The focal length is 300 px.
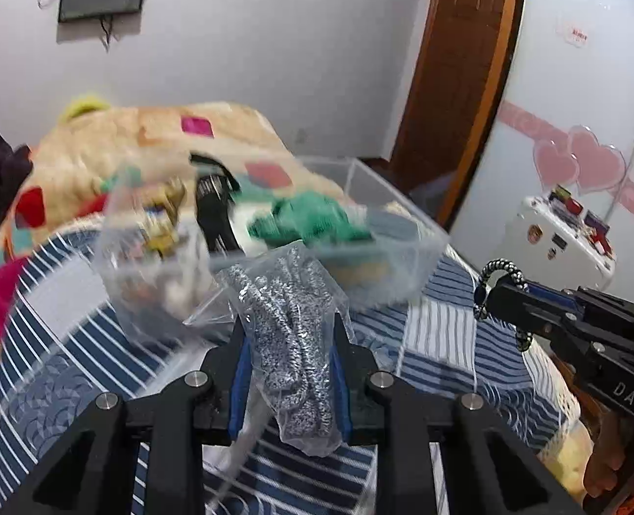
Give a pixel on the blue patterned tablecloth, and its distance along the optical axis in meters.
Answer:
(60,371), 0.132 meters

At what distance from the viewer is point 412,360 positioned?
221 mm

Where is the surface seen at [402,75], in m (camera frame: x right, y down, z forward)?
(0.692, -1.388, 1.946)

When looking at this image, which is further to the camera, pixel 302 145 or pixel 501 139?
pixel 302 145

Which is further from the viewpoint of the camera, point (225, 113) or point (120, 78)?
point (120, 78)

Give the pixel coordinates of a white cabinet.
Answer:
[558,238]

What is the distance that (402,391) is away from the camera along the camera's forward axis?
7.9 cm

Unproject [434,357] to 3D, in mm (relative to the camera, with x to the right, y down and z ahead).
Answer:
(99, 83, 227)

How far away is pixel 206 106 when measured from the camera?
2.431ft

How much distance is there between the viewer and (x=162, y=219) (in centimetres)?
17.5

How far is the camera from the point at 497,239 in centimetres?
118.5

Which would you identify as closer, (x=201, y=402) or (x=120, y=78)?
(x=201, y=402)

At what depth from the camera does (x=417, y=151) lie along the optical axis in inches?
81.96

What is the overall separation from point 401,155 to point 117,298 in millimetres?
2369

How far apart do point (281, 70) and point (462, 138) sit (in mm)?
1242

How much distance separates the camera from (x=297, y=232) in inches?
7.61

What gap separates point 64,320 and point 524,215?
955 mm

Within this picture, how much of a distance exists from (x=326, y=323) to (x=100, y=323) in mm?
169

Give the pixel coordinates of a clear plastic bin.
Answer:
(417, 244)

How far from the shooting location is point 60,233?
233 mm
